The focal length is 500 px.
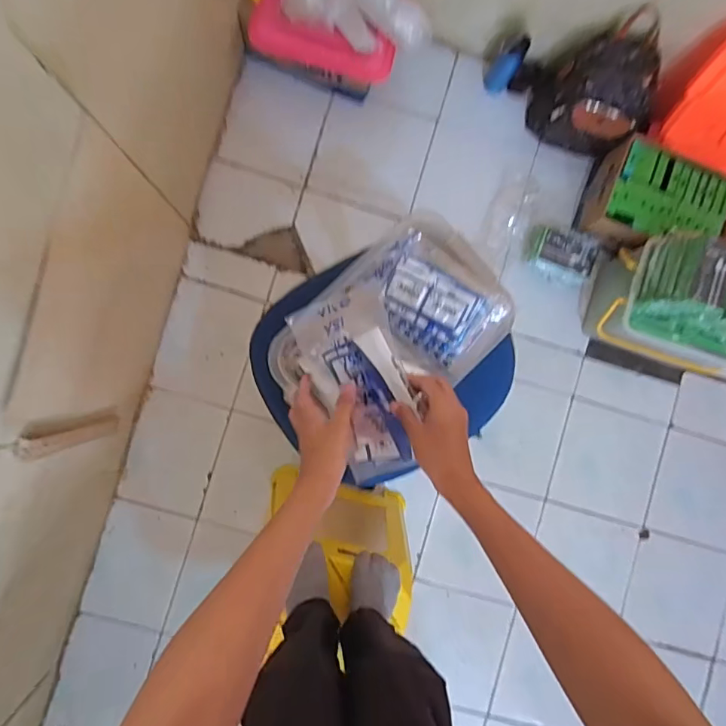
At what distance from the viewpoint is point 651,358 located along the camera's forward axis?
1344 millimetres

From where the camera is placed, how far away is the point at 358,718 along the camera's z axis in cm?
50.7

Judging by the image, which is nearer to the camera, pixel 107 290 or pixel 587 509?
pixel 107 290

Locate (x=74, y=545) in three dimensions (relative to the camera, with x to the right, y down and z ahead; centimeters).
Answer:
(-63.1, 39.9, 111.0)

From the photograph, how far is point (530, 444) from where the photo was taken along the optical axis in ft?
4.448

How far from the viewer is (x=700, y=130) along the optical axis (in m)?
1.206

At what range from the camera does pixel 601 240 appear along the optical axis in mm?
1275

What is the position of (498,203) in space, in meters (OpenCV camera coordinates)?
(0.362, -0.424, 1.334)

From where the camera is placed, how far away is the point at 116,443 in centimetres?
116.7

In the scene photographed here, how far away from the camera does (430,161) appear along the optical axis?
1335mm

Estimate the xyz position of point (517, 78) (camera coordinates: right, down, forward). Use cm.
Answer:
(39.9, -73.6, 129.0)

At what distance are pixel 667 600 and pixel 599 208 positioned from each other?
1.050 metres

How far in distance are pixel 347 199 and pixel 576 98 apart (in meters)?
0.587

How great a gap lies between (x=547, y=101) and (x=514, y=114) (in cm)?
8.5

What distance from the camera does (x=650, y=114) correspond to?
1.187 meters

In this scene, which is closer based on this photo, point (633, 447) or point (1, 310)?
point (1, 310)

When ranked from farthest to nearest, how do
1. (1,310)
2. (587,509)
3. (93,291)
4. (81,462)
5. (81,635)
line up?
(587,509) → (81,635) → (81,462) → (93,291) → (1,310)

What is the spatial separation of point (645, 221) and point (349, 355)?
104.7cm

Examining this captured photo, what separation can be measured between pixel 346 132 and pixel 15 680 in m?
1.416

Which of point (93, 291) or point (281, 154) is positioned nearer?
point (93, 291)

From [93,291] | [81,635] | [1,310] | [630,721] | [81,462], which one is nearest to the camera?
[630,721]

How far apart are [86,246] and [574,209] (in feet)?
3.749

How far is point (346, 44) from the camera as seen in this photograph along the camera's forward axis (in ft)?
3.735
